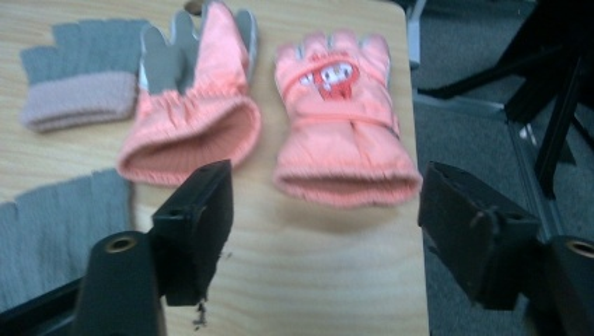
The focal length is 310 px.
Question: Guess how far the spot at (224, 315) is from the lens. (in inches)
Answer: 7.0

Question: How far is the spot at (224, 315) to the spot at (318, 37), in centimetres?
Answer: 24.6

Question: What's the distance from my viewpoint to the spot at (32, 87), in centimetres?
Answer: 25.6

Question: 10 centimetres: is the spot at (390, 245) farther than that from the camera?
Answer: Yes

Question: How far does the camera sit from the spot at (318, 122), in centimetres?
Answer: 20.8

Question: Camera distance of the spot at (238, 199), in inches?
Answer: 8.8

